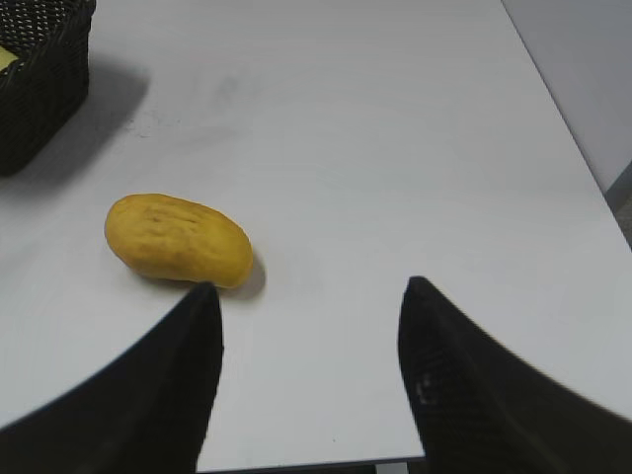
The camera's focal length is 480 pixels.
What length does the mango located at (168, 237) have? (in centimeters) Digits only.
10.5
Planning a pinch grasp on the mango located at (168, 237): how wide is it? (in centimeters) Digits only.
5.7
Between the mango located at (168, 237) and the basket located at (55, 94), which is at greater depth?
basket
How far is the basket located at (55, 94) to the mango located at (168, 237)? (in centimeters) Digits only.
19.8
